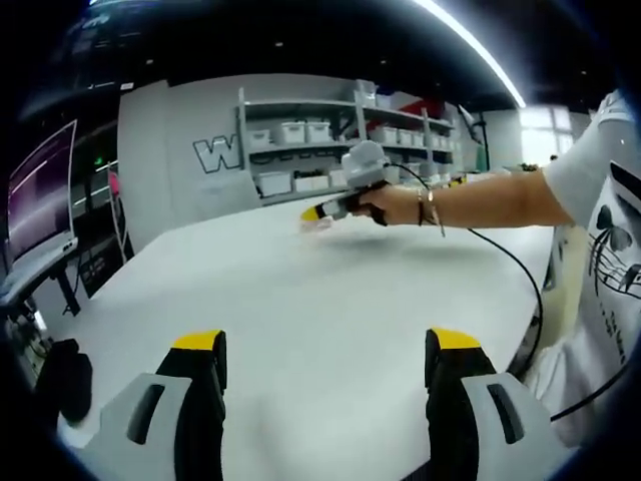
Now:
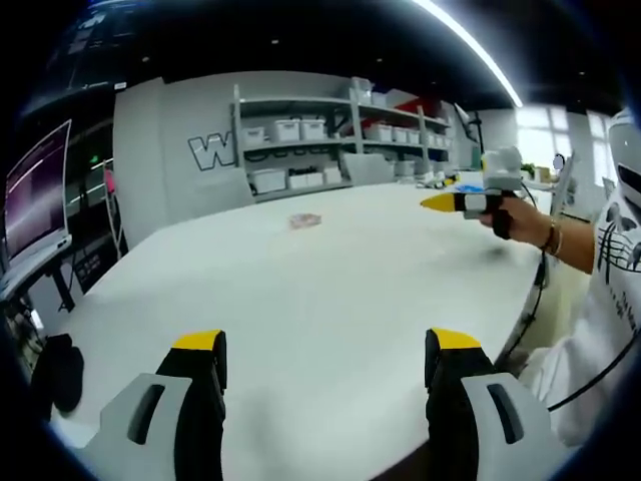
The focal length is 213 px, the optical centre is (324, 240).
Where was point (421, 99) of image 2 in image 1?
[425, 101]
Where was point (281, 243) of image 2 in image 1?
[289, 246]
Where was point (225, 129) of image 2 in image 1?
[231, 132]
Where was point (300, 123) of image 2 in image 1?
[306, 126]
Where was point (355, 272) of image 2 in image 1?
[364, 275]
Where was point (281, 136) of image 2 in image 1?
[287, 139]
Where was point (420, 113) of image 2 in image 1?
[424, 115]
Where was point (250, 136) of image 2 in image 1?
[256, 139]
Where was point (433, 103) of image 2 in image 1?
[437, 105]
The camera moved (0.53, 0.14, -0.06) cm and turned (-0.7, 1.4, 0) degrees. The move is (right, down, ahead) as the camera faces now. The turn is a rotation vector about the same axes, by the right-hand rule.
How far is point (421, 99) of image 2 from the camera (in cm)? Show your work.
Match in image 1: (425, 101)
Lens distortion: too large to triangulate
Estimated depth ≈ 396.8 cm
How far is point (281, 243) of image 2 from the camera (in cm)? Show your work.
Match in image 1: (289, 246)
Lens distortion: small
Corrected for the turn = (289, 246) rotated by (0.7, -1.4, 0) degrees = (284, 243)
Shift in x = 284 − 281 = 3 px, too small to triangulate
Estimated depth ≈ 43.1 cm
